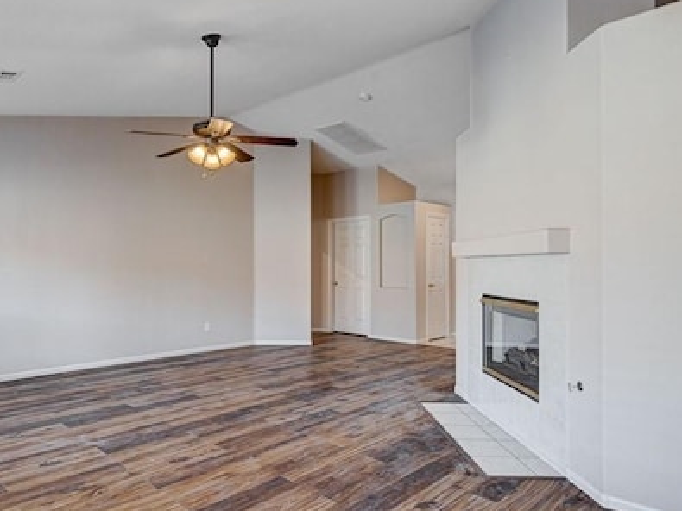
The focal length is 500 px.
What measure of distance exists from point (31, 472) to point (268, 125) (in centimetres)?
550

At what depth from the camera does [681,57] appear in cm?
264

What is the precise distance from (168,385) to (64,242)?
218 cm

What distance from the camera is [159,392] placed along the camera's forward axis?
4.87m

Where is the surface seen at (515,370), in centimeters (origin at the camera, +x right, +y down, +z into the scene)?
(132, 89, 401)

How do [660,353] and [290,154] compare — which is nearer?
[660,353]

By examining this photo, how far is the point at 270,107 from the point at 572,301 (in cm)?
476

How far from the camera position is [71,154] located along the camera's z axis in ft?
18.7

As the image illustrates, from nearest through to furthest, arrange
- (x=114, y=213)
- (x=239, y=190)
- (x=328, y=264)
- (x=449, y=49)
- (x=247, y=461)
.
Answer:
(x=247, y=461) < (x=449, y=49) < (x=114, y=213) < (x=239, y=190) < (x=328, y=264)

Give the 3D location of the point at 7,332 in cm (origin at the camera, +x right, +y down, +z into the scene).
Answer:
(-374, 86, 524)

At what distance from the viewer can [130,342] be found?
6.21 m

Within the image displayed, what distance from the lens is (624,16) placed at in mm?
3160

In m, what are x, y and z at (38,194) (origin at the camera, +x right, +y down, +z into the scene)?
(-3.50, -0.71, 5.46)

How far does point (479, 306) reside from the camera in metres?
4.55

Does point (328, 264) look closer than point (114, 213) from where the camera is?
No

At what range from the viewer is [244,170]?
7.45 meters

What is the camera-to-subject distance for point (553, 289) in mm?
3362

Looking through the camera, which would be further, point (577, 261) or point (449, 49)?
point (449, 49)

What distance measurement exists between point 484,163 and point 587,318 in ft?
5.83

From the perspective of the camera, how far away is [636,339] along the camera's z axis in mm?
2749

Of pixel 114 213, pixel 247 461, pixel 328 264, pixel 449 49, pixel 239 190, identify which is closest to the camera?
pixel 247 461

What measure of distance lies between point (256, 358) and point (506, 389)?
355cm

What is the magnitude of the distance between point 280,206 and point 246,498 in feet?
17.5
